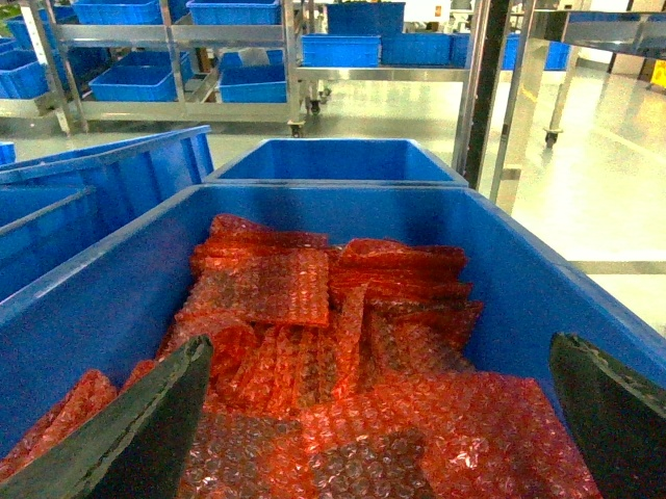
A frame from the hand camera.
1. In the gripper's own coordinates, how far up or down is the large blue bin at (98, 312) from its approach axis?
Down by 4.4 in
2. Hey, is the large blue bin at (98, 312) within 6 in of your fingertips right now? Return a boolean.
False
